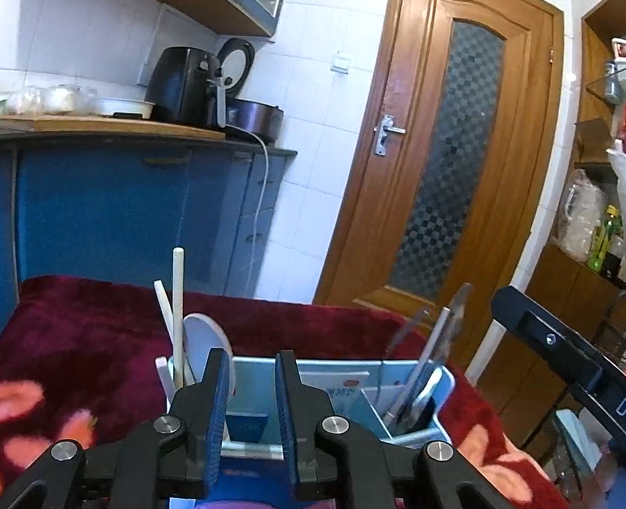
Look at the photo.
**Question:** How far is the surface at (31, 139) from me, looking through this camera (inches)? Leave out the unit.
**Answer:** 13.1

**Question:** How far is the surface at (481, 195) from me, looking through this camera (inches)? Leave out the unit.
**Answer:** 52.9

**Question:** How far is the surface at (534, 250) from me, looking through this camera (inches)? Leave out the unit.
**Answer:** 51.0

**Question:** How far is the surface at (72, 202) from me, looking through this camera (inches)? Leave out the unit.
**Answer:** 18.1

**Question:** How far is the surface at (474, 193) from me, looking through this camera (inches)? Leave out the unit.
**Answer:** 53.3

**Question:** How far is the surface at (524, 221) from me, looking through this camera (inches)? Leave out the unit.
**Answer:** 51.7

